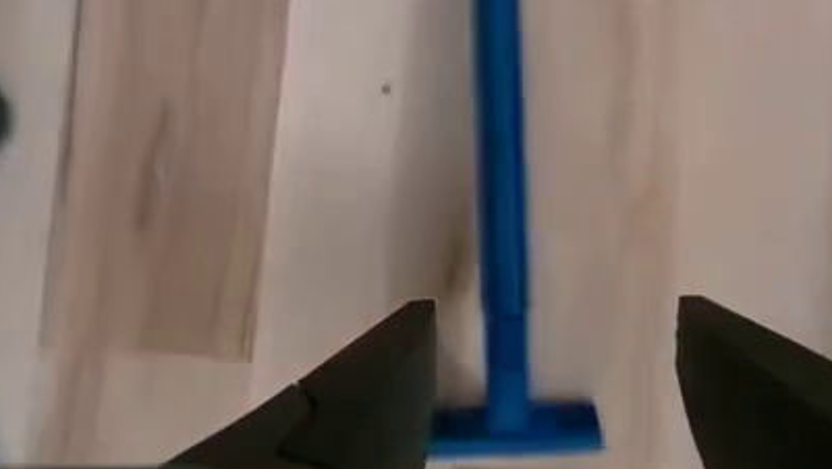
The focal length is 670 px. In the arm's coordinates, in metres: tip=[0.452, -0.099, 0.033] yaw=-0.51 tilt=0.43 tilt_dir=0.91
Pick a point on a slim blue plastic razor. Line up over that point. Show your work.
Slim blue plastic razor: pixel (496, 175)
Spot straight below the gripper: (540, 304)
Error right in the picture: about -0.010 m
Error up in the picture: about 0.026 m
Picture right, in the arm's axes = (cos(yaw), sin(yaw)) = (cos(-0.51), sin(-0.51)) = (0.873, -0.488)
Picture up, in the arm's axes = (-sin(yaw), cos(yaw)) = (0.488, 0.873)
Move = error right * picture right + error up * picture up = -0.010 * (0.873, -0.488) + 0.026 * (0.488, 0.873) = (0.004, 0.028) m
Target = tip + move = (0.452, -0.099) + (0.004, 0.028) = (0.456, -0.071) m
Distance to move = sqrt(0.004^2 + 0.028^2) = 0.028 m
Lined up before moving (within 0.02 m)? 0.028 >= 0.02, so no
